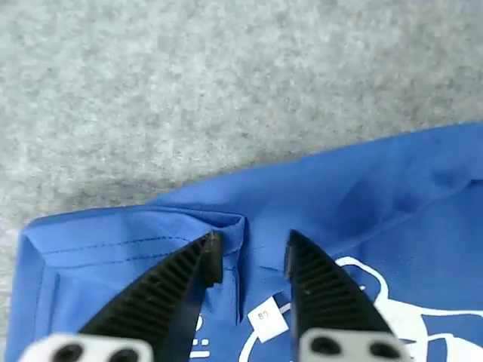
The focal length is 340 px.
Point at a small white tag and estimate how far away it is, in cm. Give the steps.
Position in the image: (267, 320)
Edges: (253, 327), (280, 313)
Span in the image = √((280 − 253)² + (327 − 313)²) = 30 px
Actual span ≈ 1.3 cm
Depth = focal length × actual span / span in the image = 340 × 1.3 / 30 = 14.7 cm
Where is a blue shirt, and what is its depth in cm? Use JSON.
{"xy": [391, 205], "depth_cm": 12.9}
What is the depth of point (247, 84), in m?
0.12
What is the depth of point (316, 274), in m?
0.10
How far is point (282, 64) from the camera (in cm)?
12.3
